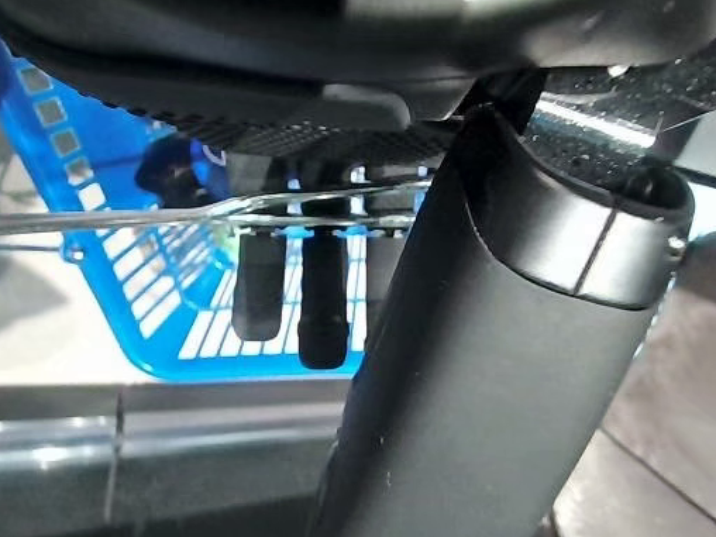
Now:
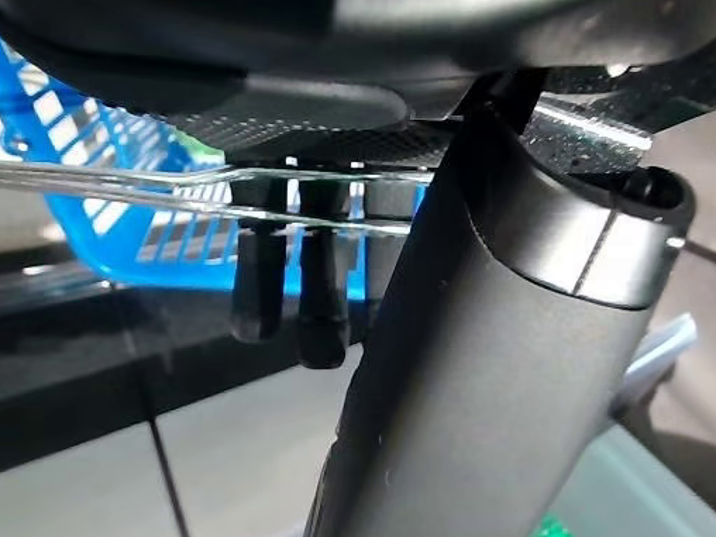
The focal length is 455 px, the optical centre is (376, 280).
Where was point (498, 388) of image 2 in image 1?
moved
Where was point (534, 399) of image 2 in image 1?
moved
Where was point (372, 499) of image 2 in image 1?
on the gripper
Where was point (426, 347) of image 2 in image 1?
on the gripper
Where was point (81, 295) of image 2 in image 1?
[80, 452]
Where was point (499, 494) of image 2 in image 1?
moved
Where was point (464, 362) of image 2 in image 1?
moved
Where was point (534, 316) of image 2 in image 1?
moved
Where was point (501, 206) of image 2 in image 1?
on the gripper
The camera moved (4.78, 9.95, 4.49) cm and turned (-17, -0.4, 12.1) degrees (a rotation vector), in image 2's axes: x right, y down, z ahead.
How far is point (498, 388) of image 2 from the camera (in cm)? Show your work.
Same point in image 1: it moved, so can't triangulate
Depth by eye ≈ 7.9 cm
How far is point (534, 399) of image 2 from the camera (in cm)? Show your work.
Same point in image 1: it moved, so can't triangulate
Depth by eye ≈ 7.9 cm
